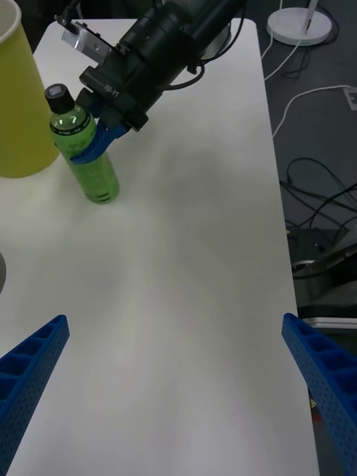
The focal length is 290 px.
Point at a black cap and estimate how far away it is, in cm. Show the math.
Location: (59, 98)
Edges: (49, 103), (69, 93)
Size in the image = √((69 - 49)² + (103 - 93)²) = 22 px
True size ≈ 2.7 cm
Depth = focal length · true size / size in the image = 290 · 2.7 / 22 = 35.6 cm
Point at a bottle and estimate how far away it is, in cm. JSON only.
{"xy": [71, 128], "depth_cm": 35.8}
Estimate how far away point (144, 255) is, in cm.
45.6
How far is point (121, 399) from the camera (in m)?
0.36
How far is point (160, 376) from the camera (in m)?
0.37
